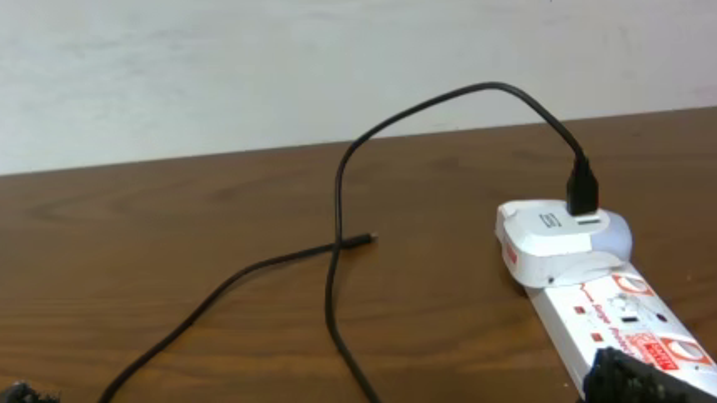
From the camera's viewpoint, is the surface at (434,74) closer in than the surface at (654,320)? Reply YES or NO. NO
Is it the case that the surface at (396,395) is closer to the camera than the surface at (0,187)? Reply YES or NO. YES
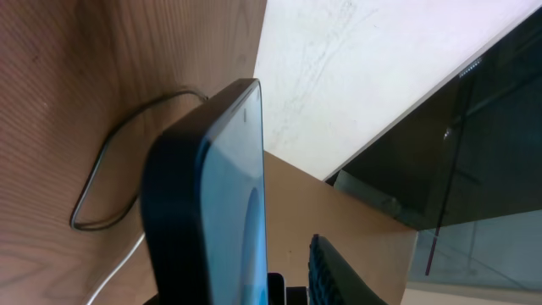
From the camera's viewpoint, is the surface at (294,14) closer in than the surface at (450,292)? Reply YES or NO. YES
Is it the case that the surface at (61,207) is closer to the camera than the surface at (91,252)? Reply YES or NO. YES
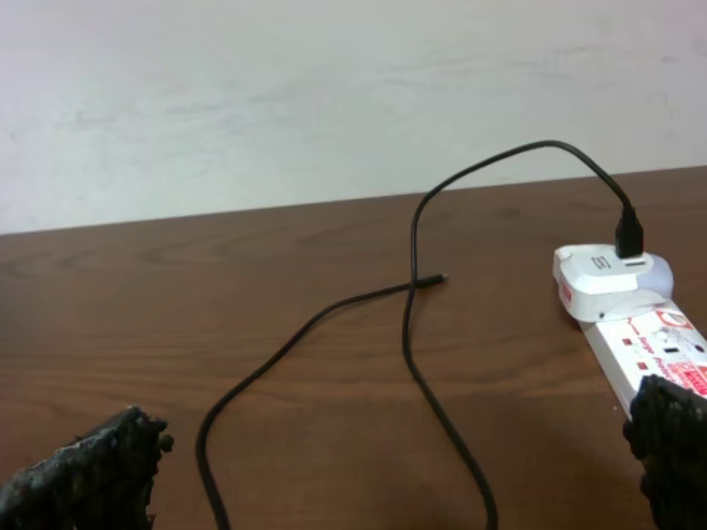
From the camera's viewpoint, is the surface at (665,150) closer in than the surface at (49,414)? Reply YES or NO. NO
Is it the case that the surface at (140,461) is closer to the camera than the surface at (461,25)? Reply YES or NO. YES
